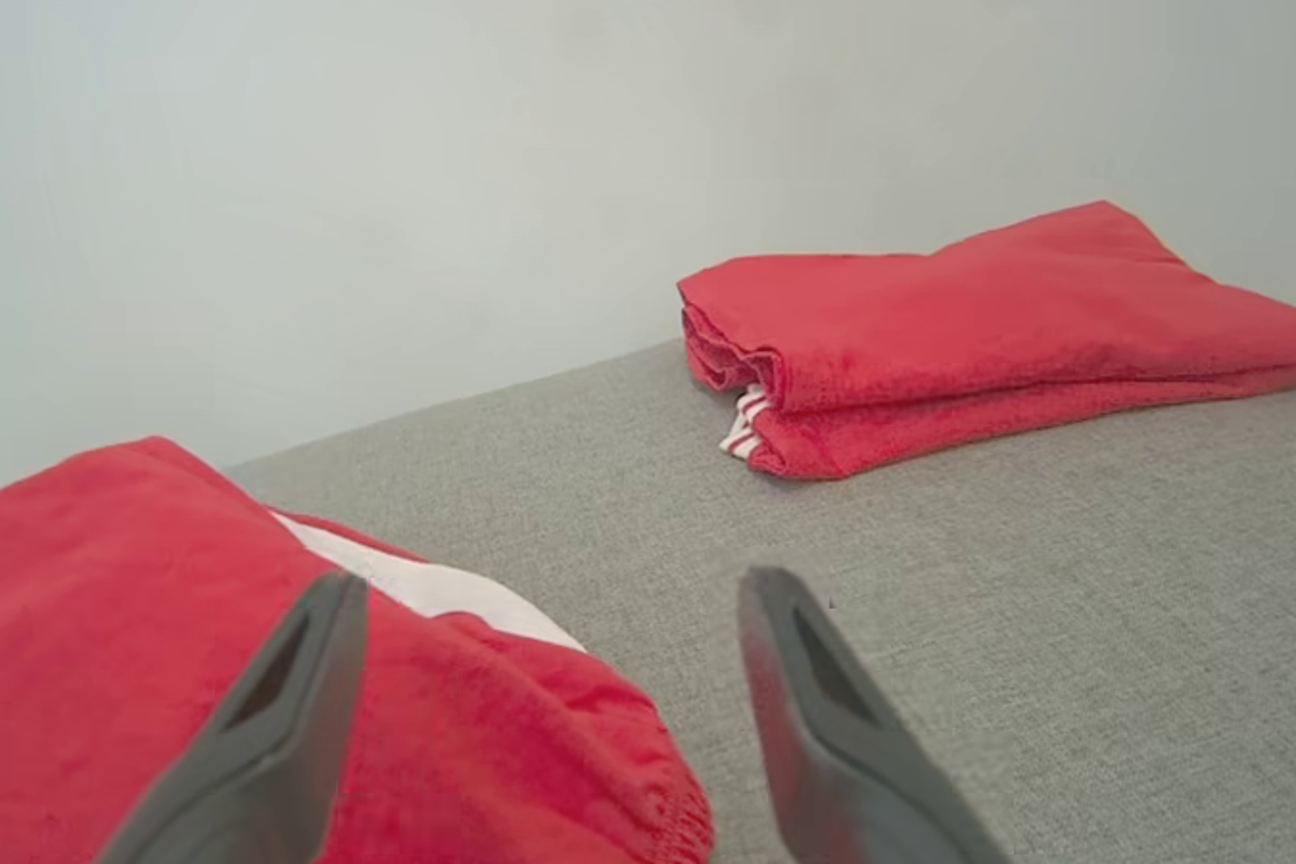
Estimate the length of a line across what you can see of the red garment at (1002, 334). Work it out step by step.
True size ≈ 20.6 cm
Endpoints: (702, 381), (1258, 295)
Size in the image = √((1258 − 702)² + (381 − 295)²) = 563 px
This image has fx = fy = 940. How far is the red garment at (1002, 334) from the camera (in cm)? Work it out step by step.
Distance = focal length × true size / size in the image = 940 × 20.6 / 563 = 34.4 cm
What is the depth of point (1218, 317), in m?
0.32
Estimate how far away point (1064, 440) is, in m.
0.31
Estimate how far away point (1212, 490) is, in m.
0.27
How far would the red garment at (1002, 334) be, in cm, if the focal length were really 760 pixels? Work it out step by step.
Distance = focal length × true size / size in the image = 760 × 20.6 / 563 = 27.8 cm
